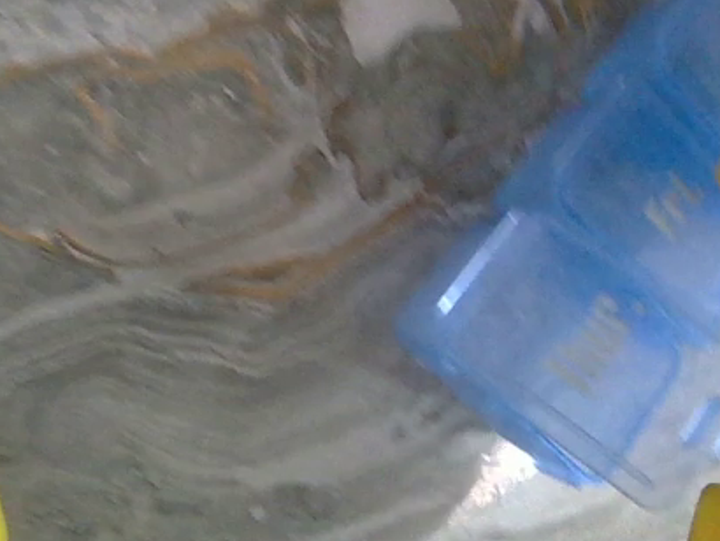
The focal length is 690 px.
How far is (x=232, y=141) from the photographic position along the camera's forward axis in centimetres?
11.3

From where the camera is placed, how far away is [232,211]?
0.113m

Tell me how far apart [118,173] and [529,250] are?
0.211 feet

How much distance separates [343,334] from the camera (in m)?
0.119

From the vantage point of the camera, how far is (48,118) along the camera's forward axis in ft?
0.341

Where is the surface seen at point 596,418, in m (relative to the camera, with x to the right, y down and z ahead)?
(0.035, 0.022, 0.102)

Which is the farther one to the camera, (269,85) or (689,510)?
(689,510)

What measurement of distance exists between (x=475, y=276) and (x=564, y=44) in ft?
0.190

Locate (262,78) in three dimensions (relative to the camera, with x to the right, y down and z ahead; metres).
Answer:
(-0.016, -0.032, 0.114)

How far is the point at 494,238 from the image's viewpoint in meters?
0.103

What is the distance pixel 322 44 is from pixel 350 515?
0.265 feet

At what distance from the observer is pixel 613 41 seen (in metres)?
0.135

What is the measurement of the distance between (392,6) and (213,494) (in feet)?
0.291

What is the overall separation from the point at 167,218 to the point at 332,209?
27 millimetres

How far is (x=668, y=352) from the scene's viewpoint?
0.106 m

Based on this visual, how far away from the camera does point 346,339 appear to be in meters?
0.119

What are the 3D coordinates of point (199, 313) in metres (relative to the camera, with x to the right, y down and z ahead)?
(-0.026, 0.007, 0.111)

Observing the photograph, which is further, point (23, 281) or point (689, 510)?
point (689, 510)

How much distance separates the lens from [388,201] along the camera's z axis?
0.121m

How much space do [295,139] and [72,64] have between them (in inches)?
1.45
